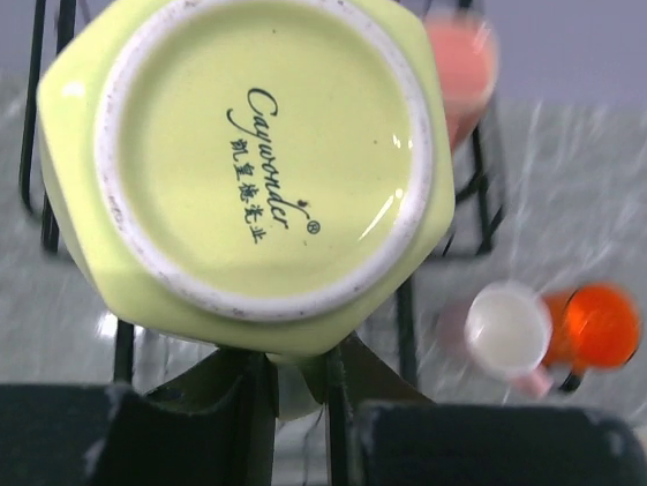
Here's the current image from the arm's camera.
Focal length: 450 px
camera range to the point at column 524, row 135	23.1 in
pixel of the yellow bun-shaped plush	no yellow bun-shaped plush in view
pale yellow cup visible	Y
